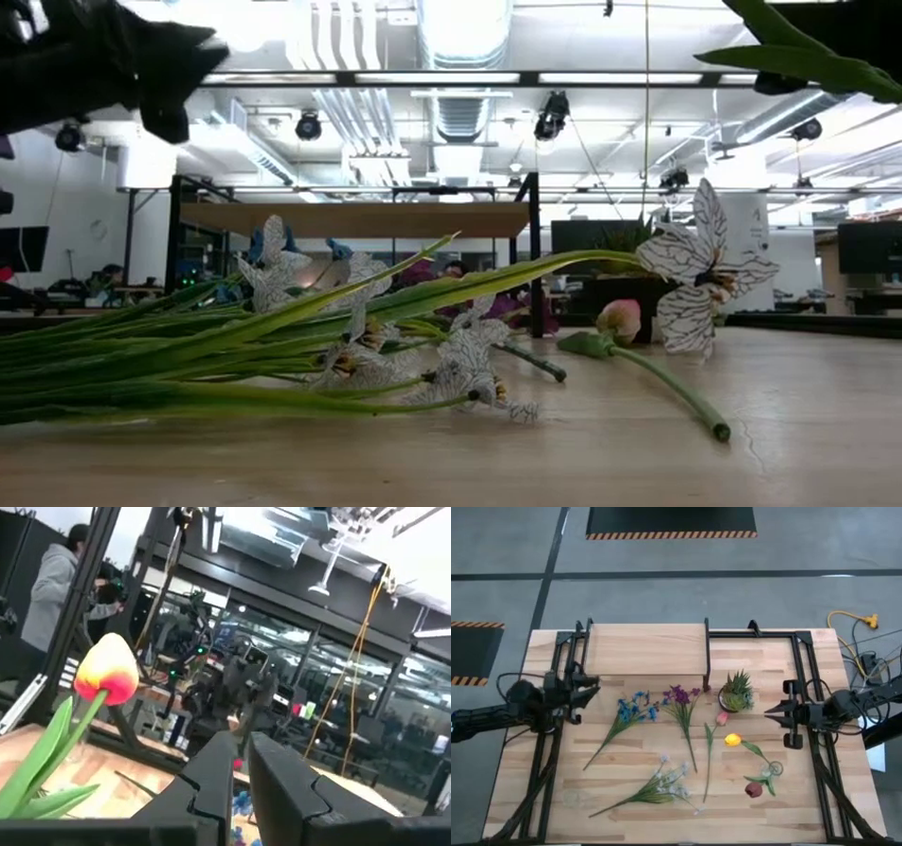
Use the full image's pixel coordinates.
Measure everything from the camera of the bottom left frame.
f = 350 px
### Give me the width of the tulip at (106, 669), please.
1.3 inches.

### camera to the tulip at (106, 669) distance pls
7.0 inches.

